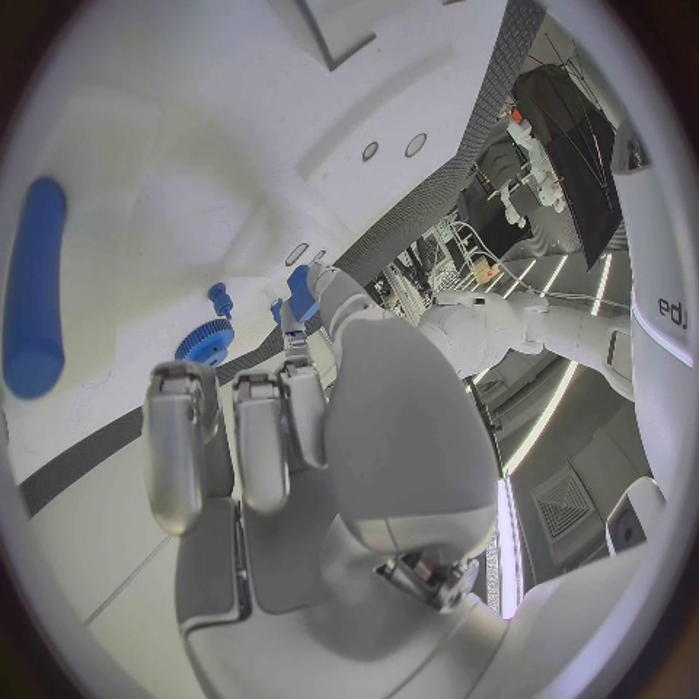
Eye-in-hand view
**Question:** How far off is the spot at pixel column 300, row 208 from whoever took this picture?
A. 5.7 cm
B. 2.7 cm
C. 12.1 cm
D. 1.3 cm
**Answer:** C. 12.1 cm

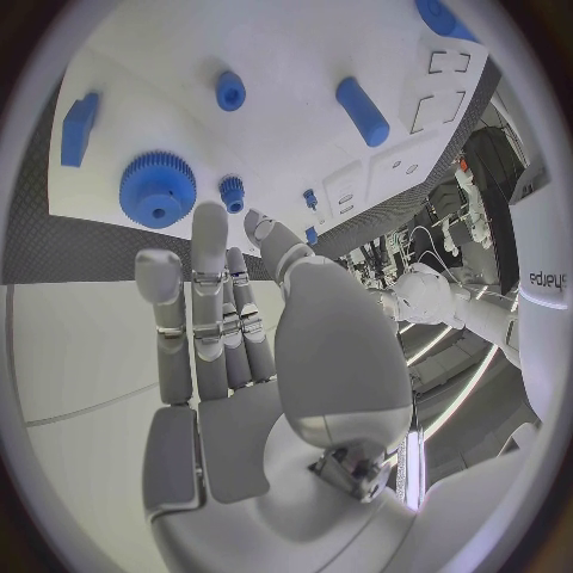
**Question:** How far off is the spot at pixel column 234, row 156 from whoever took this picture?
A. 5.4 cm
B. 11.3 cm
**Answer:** B. 11.3 cm

